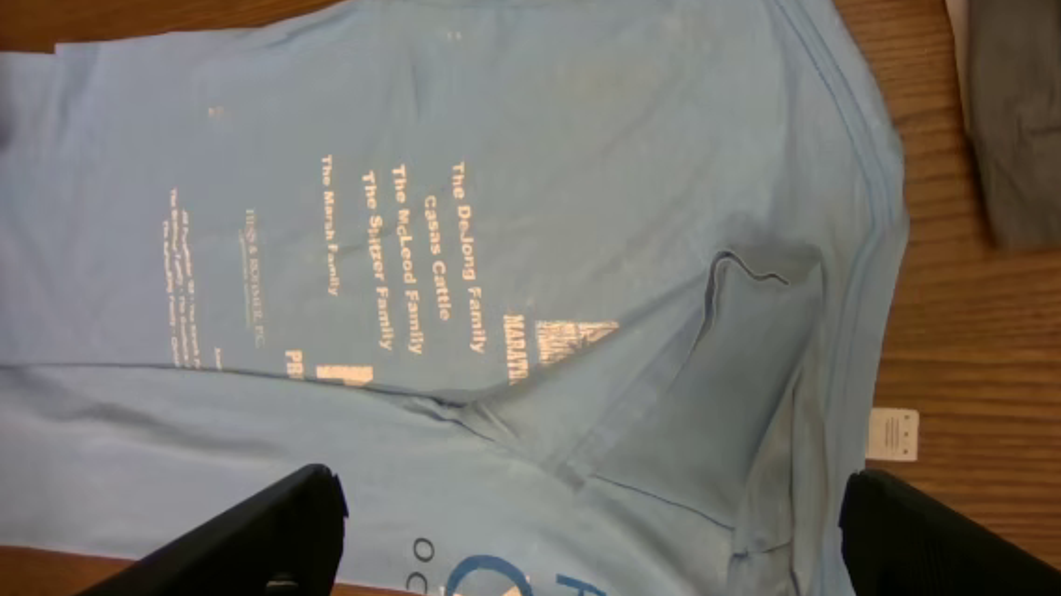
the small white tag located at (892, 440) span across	0.9 in
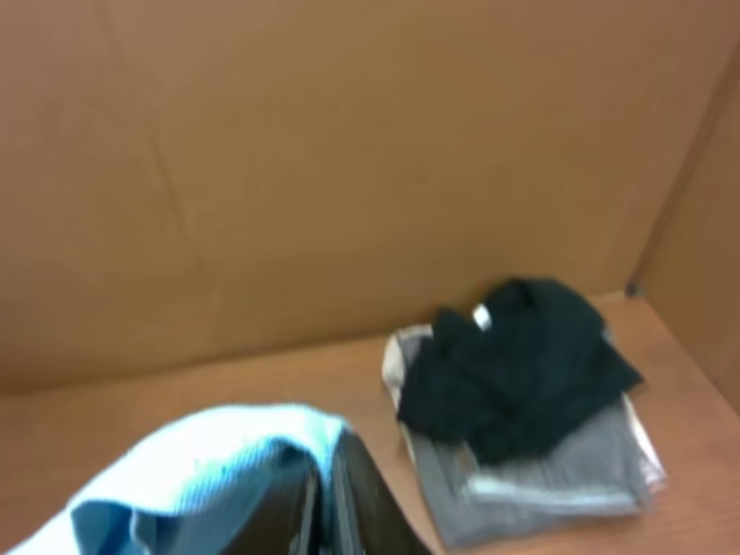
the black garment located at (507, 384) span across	7.0 in
